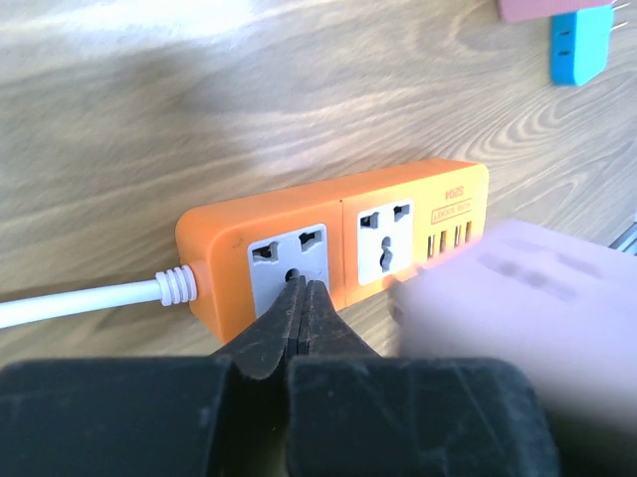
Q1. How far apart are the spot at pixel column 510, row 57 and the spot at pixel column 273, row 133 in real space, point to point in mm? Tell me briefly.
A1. 176 millimeters or so.

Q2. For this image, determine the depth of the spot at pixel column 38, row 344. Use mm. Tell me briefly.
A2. About 128 millimeters from the camera.

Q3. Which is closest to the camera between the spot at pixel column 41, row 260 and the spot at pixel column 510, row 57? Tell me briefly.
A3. The spot at pixel column 41, row 260 is in front.

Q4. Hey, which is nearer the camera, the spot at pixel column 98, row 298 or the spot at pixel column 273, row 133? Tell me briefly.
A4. The spot at pixel column 98, row 298 is in front.

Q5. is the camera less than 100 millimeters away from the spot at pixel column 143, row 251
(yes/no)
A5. no

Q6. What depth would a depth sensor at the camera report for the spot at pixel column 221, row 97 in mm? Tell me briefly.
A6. Roughly 143 millimeters.

